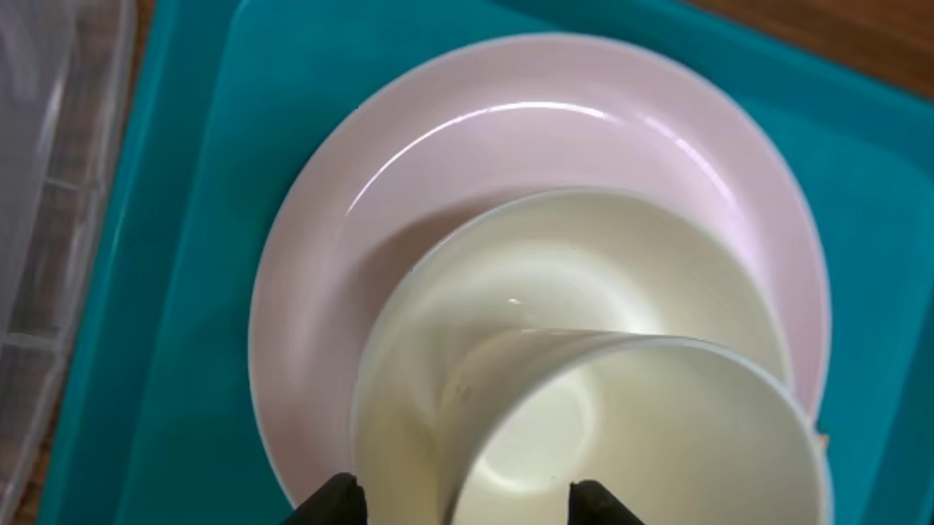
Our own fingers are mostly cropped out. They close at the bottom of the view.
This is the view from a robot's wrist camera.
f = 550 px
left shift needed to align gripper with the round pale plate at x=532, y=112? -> no
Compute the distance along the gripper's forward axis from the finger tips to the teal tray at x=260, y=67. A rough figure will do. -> 4 in
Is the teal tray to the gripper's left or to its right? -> left
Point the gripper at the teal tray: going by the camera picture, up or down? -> up
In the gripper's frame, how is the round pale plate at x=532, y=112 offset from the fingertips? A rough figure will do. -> right 1 in, up 2 in and forward 4 in
